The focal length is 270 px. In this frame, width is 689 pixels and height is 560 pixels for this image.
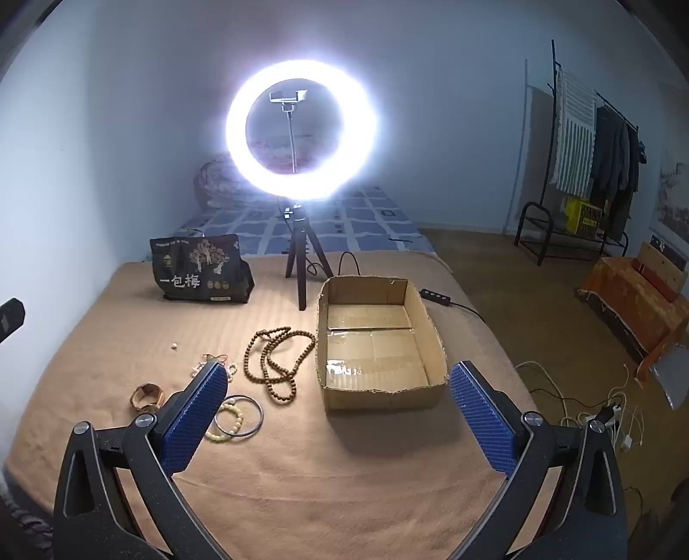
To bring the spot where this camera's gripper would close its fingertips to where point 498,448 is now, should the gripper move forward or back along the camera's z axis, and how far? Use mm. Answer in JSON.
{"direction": "back", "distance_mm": 70}

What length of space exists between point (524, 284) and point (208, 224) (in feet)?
5.376

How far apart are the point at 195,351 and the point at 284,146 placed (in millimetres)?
1002

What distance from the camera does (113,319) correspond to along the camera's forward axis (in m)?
0.456

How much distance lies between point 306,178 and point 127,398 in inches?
19.64

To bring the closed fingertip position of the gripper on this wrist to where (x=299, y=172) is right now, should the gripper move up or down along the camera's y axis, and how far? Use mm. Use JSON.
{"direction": "up", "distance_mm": 243}

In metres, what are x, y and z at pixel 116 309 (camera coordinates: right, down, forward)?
(-0.555, 0.058, 0.487)

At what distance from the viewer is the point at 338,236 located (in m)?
0.877

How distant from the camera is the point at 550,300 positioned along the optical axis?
1.107 metres

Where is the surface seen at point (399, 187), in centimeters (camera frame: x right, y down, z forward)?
(41.9, -68.2, 170.2)

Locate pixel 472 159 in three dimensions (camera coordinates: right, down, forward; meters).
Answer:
(0.965, -0.914, 1.580)

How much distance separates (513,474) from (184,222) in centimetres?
131.2

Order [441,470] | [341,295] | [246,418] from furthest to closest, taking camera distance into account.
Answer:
[341,295] > [246,418] > [441,470]

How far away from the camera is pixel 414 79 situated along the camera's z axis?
127.0 cm

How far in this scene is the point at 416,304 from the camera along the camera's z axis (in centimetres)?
46.5

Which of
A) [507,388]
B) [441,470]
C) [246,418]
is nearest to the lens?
[441,470]

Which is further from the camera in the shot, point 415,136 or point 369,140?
point 415,136

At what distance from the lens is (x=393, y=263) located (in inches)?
27.56

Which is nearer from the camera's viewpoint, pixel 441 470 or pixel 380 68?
pixel 441 470

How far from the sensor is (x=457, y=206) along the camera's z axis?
1788 millimetres

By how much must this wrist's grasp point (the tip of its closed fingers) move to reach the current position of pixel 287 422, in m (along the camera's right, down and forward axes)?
(-0.069, 0.145, 0.187)

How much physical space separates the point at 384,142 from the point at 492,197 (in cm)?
95.4

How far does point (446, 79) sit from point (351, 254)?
1.539 m

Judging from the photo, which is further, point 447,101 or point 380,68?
point 447,101

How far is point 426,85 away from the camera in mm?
1287

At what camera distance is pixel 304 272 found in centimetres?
52.8

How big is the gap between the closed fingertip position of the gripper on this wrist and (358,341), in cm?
32.2
